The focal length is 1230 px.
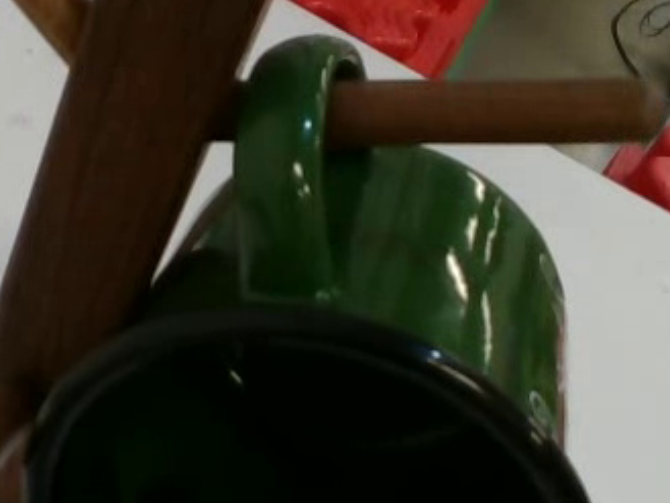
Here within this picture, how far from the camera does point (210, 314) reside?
179 millimetres

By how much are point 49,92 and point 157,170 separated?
45.5 centimetres

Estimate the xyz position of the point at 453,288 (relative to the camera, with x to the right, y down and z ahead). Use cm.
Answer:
(1.8, 0.6, 19.2)

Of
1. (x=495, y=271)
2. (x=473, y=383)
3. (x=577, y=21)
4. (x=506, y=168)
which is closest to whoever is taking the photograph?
(x=473, y=383)

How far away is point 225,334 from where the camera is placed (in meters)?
0.18

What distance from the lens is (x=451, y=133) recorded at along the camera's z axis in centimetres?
18.9

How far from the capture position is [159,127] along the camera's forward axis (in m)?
0.19

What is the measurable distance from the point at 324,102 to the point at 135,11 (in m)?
0.03

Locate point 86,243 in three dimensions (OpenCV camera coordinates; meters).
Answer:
(-0.041, -0.001, 0.203)

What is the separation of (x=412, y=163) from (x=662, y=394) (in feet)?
1.54

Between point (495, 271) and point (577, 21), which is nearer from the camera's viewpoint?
point (495, 271)

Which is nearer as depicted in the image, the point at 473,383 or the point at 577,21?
the point at 473,383

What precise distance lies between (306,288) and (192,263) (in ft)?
0.12

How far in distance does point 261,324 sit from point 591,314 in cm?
51.5

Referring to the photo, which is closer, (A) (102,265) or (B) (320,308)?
(B) (320,308)

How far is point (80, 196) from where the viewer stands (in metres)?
0.20

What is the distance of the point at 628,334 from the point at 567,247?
6.5 centimetres

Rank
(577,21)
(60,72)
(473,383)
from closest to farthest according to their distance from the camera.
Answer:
(473,383)
(60,72)
(577,21)

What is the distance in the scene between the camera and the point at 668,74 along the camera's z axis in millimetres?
2194

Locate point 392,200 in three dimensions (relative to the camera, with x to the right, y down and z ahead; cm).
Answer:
(0.9, -0.8, 20.0)

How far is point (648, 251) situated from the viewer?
73.2cm

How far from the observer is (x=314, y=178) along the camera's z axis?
0.18 m

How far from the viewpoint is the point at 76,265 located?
8.10 inches
